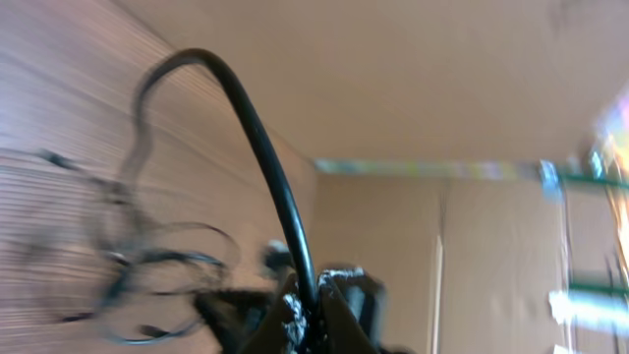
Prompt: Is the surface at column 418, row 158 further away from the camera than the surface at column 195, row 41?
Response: yes

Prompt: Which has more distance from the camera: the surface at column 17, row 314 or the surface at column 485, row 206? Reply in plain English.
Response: It's the surface at column 485, row 206.

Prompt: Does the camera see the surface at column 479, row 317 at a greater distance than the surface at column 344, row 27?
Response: yes

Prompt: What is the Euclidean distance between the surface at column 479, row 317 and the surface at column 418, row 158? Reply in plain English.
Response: I'd say 46.9 centimetres.

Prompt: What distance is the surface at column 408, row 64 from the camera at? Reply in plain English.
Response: 55.3 centimetres, roughly.

